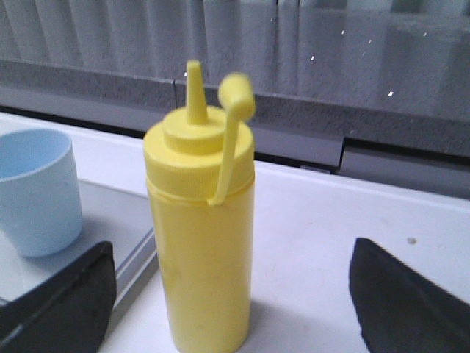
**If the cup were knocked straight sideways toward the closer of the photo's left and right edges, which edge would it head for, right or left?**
Left.

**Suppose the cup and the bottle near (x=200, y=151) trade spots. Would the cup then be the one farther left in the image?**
No.

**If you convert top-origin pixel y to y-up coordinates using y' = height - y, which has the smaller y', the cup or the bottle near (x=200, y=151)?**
The cup.

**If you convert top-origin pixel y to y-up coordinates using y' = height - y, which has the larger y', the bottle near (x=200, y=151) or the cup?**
The bottle.

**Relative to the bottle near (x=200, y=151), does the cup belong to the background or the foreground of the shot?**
The background.

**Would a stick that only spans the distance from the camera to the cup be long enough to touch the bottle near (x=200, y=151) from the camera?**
Yes.

